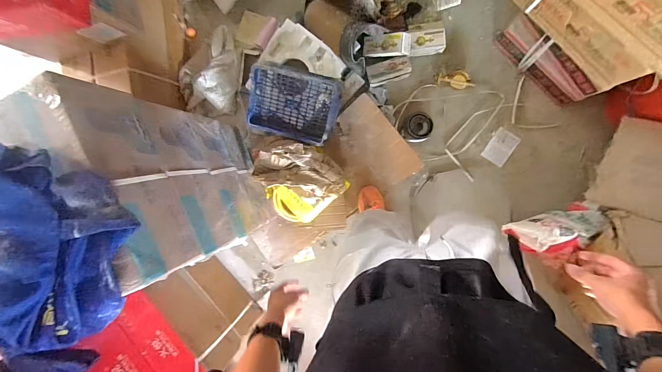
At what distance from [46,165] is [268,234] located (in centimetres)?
96.7

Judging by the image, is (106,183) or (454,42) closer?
(106,183)

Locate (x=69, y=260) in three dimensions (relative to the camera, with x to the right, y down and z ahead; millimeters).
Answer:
(-514, 146, 606)

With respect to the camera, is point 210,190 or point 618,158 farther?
point 618,158

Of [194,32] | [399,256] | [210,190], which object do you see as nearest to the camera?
[399,256]

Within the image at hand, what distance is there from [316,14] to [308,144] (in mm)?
571

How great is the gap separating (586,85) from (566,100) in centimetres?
16.2

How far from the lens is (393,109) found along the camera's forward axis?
1.386 metres

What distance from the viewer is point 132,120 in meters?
0.778

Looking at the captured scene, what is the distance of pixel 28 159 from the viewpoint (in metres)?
0.581

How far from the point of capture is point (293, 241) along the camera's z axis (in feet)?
4.896

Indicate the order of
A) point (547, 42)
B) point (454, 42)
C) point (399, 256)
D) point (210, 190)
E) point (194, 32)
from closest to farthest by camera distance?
point (399, 256) < point (210, 190) < point (547, 42) < point (454, 42) < point (194, 32)

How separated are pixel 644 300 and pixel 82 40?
1620 mm

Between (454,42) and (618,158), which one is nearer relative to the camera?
(618,158)

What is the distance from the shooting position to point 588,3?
2.860 feet

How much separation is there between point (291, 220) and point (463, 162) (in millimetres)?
831

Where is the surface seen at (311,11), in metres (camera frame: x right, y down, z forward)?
(-0.084, -0.764, 1.355)

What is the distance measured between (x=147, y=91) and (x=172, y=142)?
18.17 inches

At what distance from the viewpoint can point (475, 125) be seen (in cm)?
136.6

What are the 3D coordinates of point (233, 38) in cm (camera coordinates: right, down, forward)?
(-46.6, -70.5, 147.9)

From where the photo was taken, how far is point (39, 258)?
23.35 inches

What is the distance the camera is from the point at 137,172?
0.704 m

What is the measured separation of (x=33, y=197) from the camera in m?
0.592
